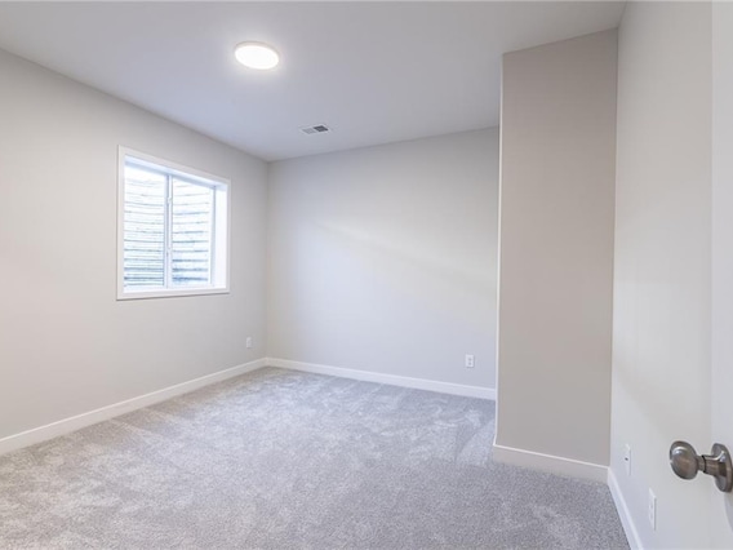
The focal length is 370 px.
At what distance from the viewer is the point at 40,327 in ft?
7.99

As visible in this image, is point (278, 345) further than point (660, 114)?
Yes

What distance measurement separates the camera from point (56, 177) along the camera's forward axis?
2512 mm

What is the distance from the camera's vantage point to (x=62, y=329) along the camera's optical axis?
256 centimetres

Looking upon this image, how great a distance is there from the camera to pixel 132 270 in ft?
10.4

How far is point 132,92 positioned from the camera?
2786 millimetres

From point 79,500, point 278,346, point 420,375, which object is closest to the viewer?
point 79,500

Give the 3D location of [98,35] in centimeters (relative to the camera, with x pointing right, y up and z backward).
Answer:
(-157, 140, -211)

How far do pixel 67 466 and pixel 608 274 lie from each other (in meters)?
3.31

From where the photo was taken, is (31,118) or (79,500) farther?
(31,118)

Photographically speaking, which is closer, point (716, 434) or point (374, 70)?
point (716, 434)

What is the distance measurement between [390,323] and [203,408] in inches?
77.3

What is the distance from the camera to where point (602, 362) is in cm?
213

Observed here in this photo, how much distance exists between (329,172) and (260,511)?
3411 mm

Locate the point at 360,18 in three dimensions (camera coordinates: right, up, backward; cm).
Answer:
(-3, 139, -202)

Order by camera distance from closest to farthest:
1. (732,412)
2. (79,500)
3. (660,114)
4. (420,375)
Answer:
(732,412) → (660,114) → (79,500) → (420,375)

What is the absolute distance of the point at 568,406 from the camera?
2199mm

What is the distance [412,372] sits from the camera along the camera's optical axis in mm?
3873

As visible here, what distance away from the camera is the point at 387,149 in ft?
13.1

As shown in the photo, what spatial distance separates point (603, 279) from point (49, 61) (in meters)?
3.71

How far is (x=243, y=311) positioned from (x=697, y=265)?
158 inches

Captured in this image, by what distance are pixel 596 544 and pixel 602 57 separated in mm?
2445

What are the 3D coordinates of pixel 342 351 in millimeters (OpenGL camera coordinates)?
(-278, -876, -4214)
